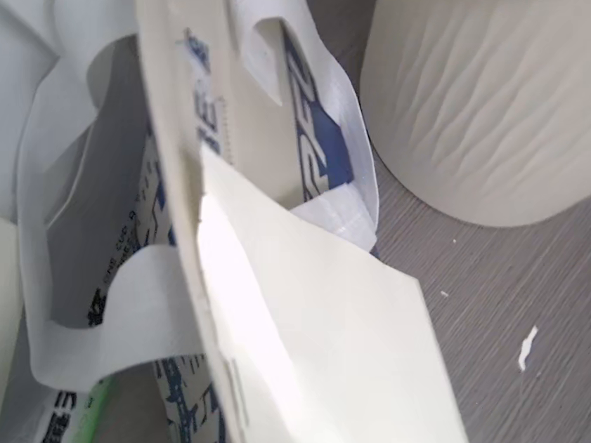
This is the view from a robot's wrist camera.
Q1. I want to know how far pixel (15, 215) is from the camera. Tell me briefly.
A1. The camera sees pixel (15, 215) at a depth of 17.2 cm.

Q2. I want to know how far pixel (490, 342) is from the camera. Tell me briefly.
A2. The camera sees pixel (490, 342) at a depth of 35.2 cm.

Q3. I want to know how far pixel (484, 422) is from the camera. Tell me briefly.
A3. The camera sees pixel (484, 422) at a depth of 33.0 cm.

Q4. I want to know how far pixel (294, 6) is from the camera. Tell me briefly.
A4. The camera sees pixel (294, 6) at a depth of 17.1 cm.

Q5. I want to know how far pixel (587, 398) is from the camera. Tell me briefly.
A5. The camera sees pixel (587, 398) at a depth of 34.5 cm.

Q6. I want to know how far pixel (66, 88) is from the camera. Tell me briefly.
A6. The camera sees pixel (66, 88) at a depth of 16.6 cm.

